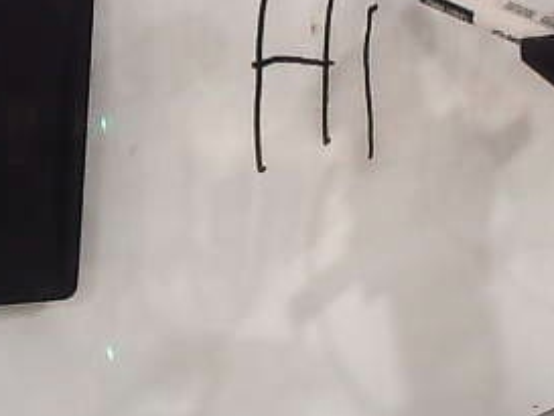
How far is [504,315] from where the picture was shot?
558mm

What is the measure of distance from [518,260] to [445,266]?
6.4 cm

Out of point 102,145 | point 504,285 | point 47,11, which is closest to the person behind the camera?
point 47,11

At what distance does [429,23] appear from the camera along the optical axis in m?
0.462

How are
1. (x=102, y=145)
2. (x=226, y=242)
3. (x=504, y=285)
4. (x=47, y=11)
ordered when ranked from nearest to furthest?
(x=47, y=11) < (x=102, y=145) < (x=226, y=242) < (x=504, y=285)

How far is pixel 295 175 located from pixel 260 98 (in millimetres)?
42

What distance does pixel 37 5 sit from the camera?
1.061ft

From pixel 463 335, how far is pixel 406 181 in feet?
0.383

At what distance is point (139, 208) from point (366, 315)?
15.4 centimetres

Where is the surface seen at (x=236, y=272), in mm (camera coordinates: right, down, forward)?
(-19, 30, 428)

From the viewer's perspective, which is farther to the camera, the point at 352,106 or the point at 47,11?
the point at 352,106

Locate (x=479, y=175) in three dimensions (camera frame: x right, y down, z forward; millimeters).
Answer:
(113, -18, 512)

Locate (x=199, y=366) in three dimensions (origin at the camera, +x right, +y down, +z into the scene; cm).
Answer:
(-3.6, 7.4, 42.8)

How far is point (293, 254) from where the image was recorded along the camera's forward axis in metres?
0.445

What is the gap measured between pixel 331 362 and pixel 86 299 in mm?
151

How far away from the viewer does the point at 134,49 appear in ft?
1.221

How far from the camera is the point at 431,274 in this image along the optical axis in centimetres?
51.0

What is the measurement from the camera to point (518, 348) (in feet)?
1.892

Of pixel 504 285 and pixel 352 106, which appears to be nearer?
pixel 352 106

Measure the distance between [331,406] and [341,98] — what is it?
0.545 ft

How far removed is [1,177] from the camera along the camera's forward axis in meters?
0.329

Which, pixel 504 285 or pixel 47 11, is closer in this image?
pixel 47 11

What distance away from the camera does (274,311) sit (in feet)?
1.466
